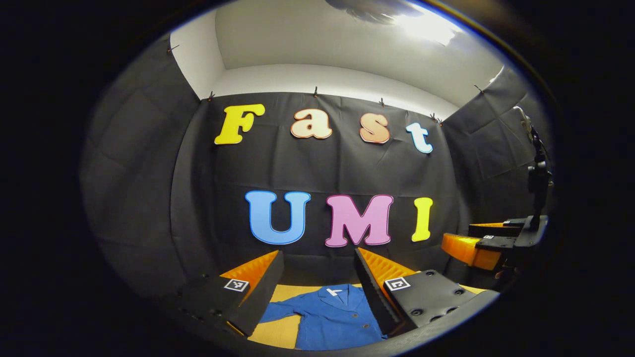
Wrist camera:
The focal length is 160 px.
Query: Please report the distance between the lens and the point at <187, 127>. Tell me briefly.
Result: Around 69.9 cm.
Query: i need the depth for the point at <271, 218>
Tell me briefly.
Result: Estimated at 74.0 cm.
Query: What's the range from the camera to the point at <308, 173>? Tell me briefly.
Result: 78.6 cm.
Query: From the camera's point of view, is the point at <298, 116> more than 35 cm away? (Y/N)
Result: Y
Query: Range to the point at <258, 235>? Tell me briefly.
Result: Close to 71.5 cm.
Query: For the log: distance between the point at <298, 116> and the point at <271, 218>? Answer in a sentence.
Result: The distance is about 64.3 cm.
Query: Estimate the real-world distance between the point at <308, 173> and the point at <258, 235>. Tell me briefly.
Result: Approximately 43.6 cm.
